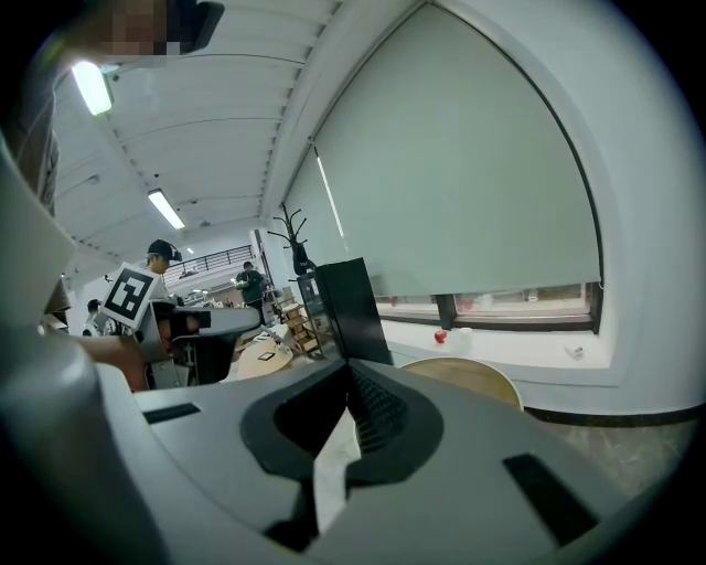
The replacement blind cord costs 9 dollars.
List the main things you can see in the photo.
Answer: I can see a gripper, a large window with a pale blind, a black cabinet, round tables, a coat rack, ceiling lights, a square black-and-white marker and several people.
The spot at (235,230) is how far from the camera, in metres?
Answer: The depth of the spot at (235,230) is 3.50 meters.
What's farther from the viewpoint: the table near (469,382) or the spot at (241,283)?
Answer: Between the spot at (241,283) and the table near (469,382), the one that lies farther from the camera is the spot at (241,283).
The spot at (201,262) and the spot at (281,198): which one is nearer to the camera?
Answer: From the camera's viewpoint, the closer of the spot at (201,262) and the spot at (281,198) is the spot at (281,198).
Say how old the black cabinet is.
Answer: I can't tell how old the black cabinet is from a photo.
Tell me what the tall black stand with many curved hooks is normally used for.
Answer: It is normally used for hanging coats, hats and bags.
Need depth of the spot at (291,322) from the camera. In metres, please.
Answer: The estimated depth of the spot at (291,322) from the camera is 2.47 meters.
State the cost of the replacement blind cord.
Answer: The replacement blind cord costs 9 dollars.
